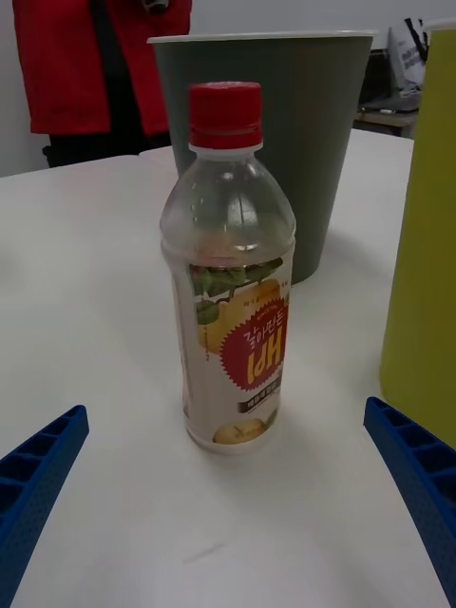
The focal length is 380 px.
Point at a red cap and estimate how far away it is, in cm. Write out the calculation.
Position in the image: (214, 115)
Endpoints: (189, 116), (260, 115)
Size in pixels = √((260 − 189)² + (116 − 115)²) = 71 px
Actual size ≈ 2.9 cm
Depth = focal length × actual size ÷ size in pixels = 380 × 2.9 ÷ 71 = 15.5 cm
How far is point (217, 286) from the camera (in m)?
0.17
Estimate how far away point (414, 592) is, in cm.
18.3
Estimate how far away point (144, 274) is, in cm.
44.8
